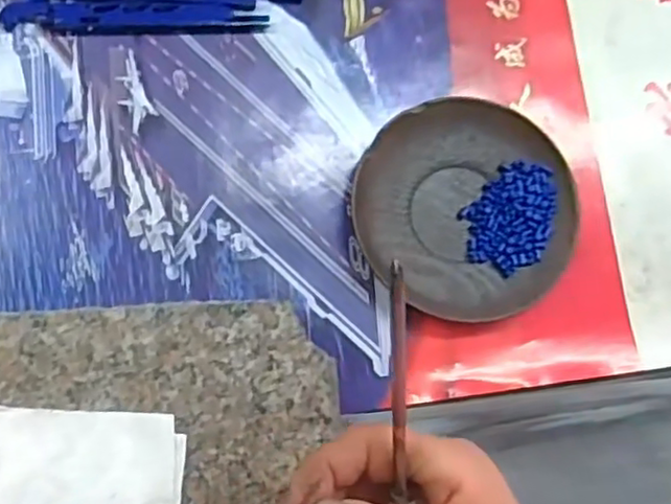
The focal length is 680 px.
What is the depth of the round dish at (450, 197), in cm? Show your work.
Endpoints: (350, 210), (578, 210)
Real span ≈ 12.1 cm
Span in pixels = 578 − 350 = 228 px
Depth = focal length × real span ÷ span in pixels = 680 × 12.1 ÷ 228 = 36.1 cm
